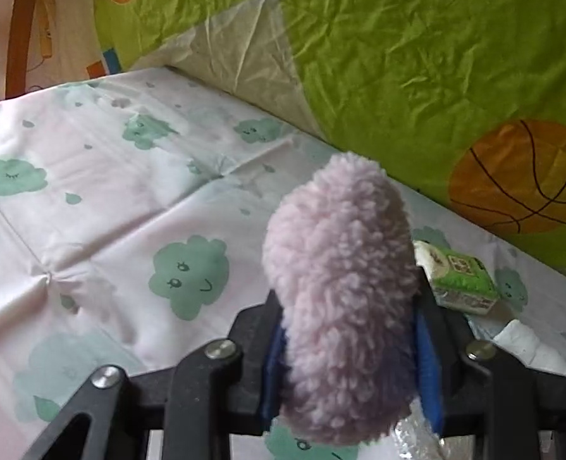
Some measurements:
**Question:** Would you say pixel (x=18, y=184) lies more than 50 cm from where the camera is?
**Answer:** nope

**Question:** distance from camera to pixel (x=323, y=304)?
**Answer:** 8.7 cm.

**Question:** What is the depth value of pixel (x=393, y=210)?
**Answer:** Estimated at 10.7 cm.

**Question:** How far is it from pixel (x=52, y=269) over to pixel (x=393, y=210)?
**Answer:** Straight line: 18.1 cm.

